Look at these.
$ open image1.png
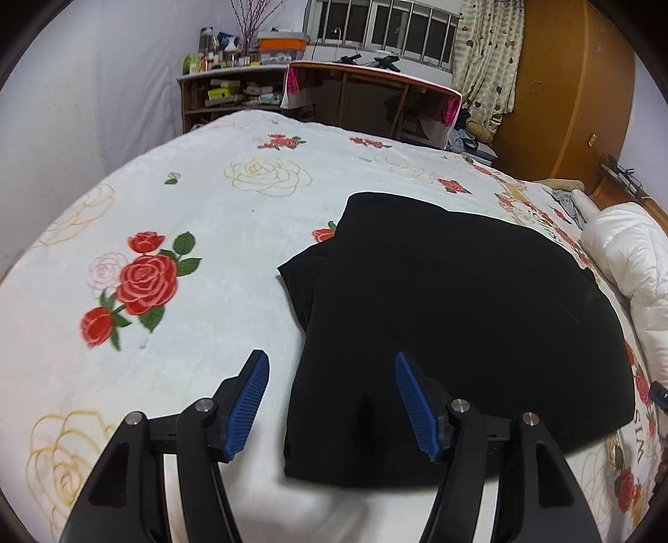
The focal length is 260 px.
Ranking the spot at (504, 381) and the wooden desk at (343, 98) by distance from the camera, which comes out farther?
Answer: The wooden desk at (343, 98).
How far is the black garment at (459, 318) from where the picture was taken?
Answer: 19.8 cm.
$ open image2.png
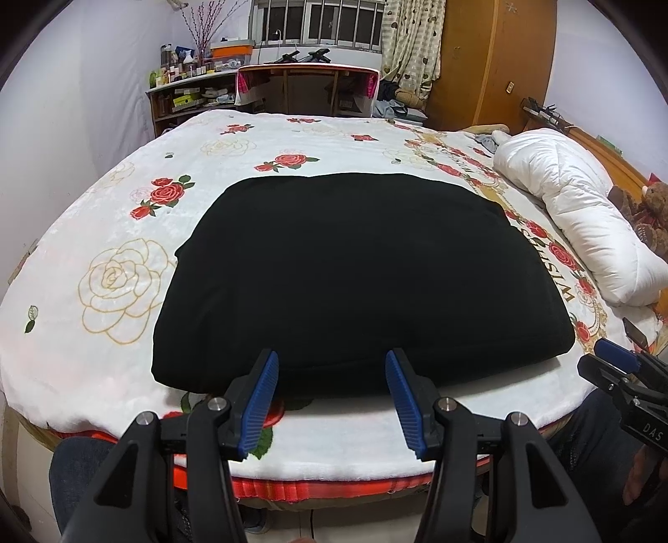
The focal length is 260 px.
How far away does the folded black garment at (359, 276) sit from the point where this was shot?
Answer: 23.5 cm.
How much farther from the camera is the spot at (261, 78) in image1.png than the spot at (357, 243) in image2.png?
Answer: 90.4 cm.
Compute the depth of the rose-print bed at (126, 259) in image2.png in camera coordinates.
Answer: 31.9 cm.
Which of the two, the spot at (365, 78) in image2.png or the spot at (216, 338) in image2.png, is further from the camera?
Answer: The spot at (365, 78) in image2.png.
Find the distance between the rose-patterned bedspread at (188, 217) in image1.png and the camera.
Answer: 33.2 cm.
